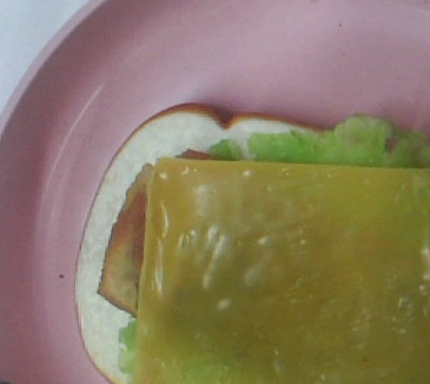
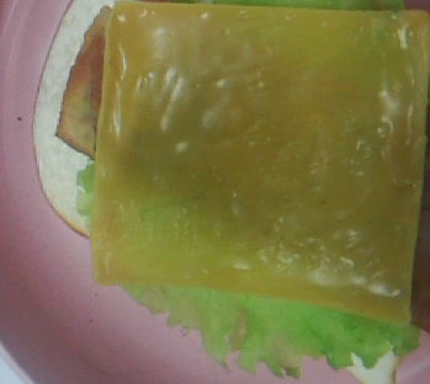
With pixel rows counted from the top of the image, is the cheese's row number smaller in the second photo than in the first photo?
yes
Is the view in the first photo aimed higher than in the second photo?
yes
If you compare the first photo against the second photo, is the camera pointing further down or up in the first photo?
up
